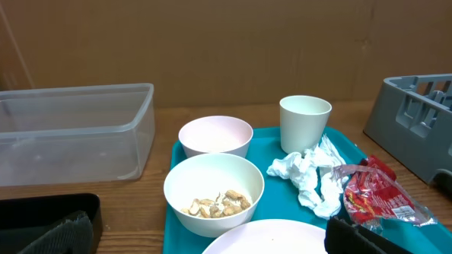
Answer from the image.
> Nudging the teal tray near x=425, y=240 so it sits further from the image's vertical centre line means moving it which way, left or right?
right
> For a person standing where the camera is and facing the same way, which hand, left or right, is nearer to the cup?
right
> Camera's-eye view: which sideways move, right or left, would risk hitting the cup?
right
